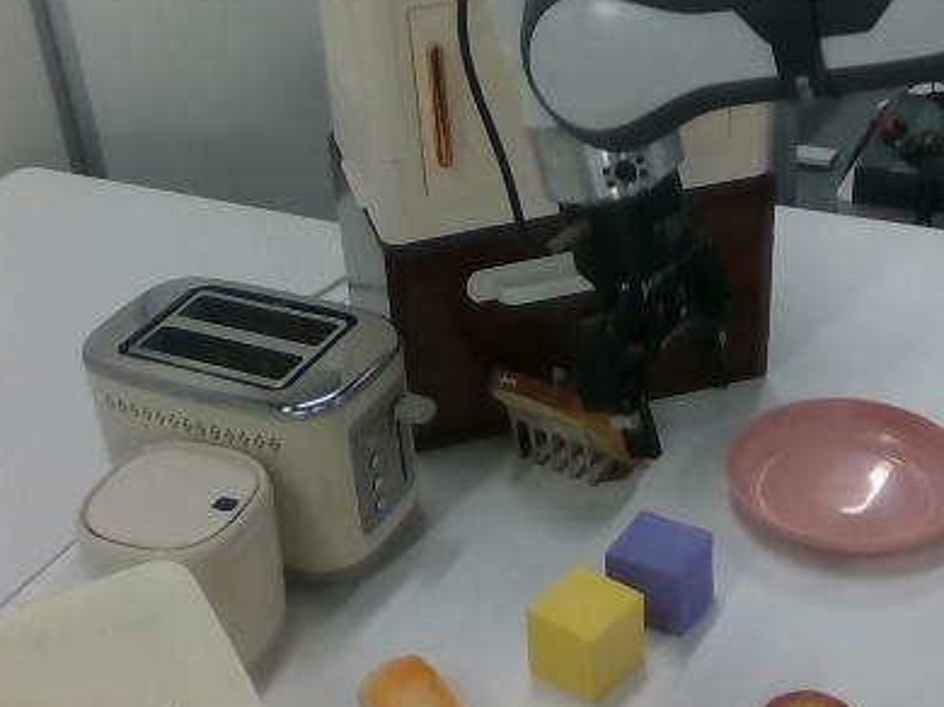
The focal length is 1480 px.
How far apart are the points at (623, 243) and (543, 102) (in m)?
0.154
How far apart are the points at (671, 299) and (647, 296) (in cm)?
2.6
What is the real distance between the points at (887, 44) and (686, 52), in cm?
9.1
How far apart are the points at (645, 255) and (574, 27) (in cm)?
20.2
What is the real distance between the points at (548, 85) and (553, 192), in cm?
15.3
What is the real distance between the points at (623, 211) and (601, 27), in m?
0.182
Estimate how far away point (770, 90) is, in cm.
67.4
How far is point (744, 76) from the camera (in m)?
0.675
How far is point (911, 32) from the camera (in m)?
0.631
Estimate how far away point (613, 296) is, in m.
0.882
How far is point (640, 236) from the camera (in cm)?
86.2
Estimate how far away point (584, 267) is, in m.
0.890
